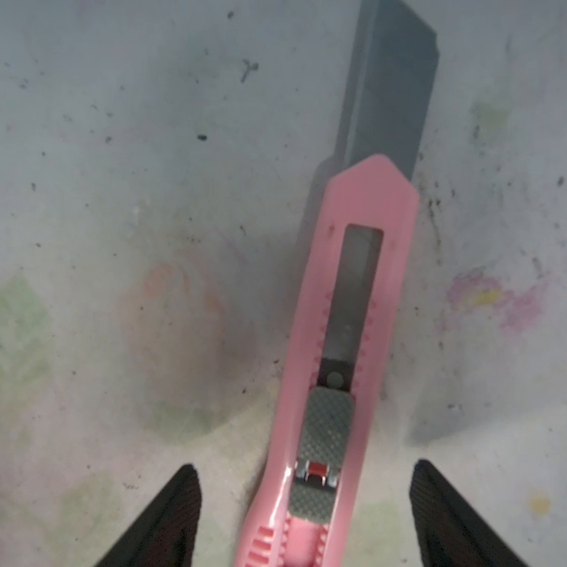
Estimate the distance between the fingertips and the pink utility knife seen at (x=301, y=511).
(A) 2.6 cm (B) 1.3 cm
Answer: B
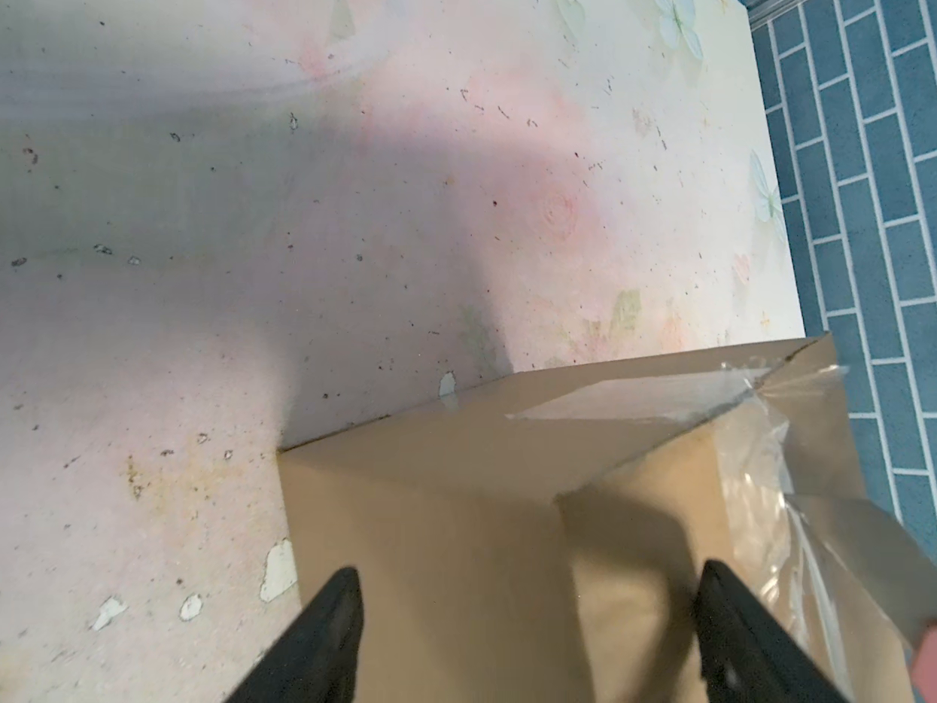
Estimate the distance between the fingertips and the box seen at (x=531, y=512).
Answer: 1.7 cm
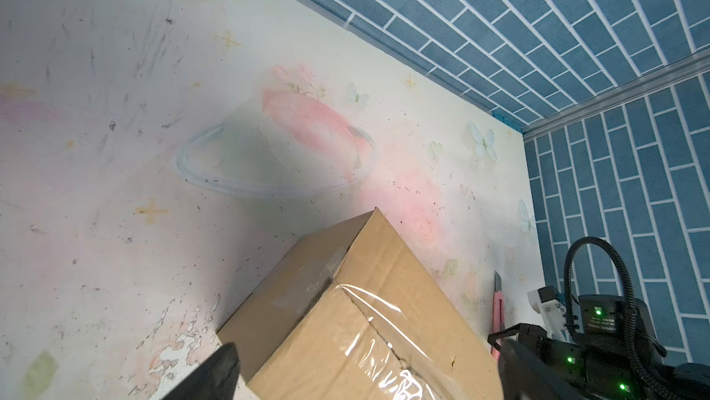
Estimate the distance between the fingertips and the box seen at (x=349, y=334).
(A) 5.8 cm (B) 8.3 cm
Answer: B
